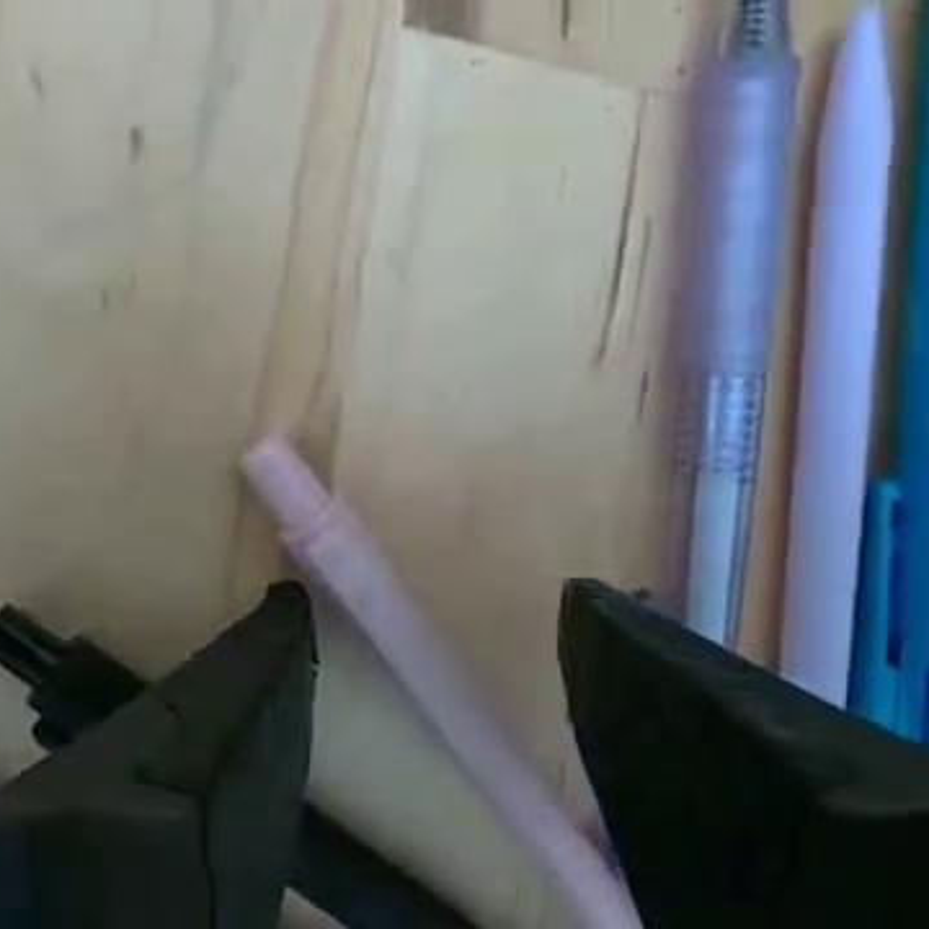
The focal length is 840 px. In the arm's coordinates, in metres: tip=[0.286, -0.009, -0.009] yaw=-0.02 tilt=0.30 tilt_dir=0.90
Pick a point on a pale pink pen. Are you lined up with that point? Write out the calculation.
Pale pink pen: pixel (416, 677)
Where the gripper would land: (433, 607)
Offset right in the picture ≈ -0.003 m
Offset up in the picture ≈ -0.009 m
Picture right, in the arm's axes = (cos(yaw), sin(yaw)) = (cos(-0.02), sin(-0.02)) = (1.000, -0.020)
Picture up, in the arm's axes = (-sin(yaw), cos(yaw)) = (0.020, 1.000)
Move = offset right × picture right + offset up × picture up = -0.003 × (1.000, -0.020) + (-0.009) × (0.020, 1.000) = (-0.003, -0.009) m
New position = tip + move = (0.286, -0.009) + (-0.003, -0.009) = (0.283, -0.018) m
Distance to move = √((-0.003)² + (-0.009)²) = 0.009 m
Lined up (within 0.02 m)? 0.009 < 0.02, so yes
